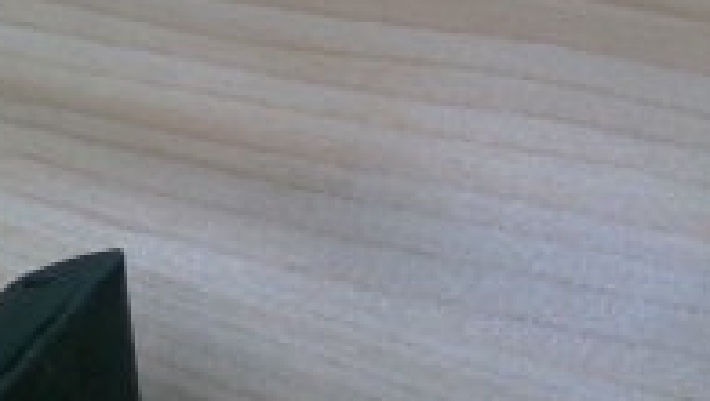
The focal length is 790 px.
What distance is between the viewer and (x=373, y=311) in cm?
13.1

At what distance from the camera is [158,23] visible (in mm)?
169

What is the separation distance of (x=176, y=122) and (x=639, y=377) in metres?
0.095

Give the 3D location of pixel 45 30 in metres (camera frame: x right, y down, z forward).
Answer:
(-0.064, -0.035, 0.169)

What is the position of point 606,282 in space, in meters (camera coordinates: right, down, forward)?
(0.043, 0.014, 0.133)

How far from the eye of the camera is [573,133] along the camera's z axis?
14.8cm

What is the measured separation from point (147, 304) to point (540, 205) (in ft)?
0.232

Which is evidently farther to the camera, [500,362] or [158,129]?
[158,129]

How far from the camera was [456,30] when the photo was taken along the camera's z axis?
0.164m

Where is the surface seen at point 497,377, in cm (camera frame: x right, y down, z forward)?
(2.3, 2.8, 12.5)

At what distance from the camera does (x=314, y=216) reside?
0.465ft

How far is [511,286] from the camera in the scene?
134mm

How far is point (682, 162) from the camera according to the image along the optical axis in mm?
144

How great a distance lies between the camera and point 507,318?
131 mm

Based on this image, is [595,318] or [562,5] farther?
[562,5]

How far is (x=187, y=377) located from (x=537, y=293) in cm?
5.9

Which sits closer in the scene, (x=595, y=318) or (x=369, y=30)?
(x=595, y=318)

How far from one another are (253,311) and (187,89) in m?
0.051

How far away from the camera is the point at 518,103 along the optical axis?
0.501ft

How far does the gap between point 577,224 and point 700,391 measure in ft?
0.114
